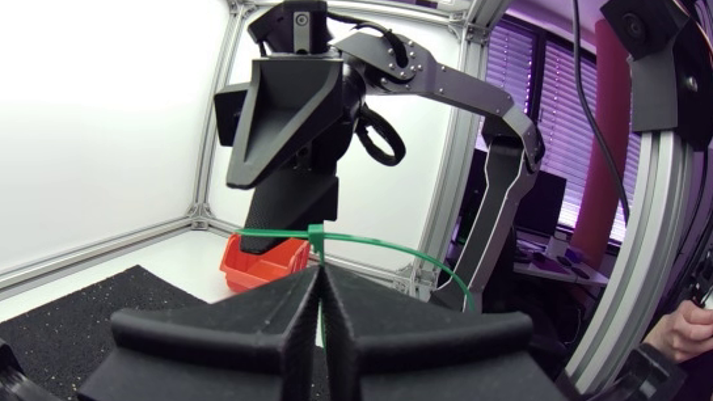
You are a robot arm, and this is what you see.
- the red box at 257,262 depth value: 74.6 cm
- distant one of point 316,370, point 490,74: point 490,74
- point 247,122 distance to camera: 12.8 cm
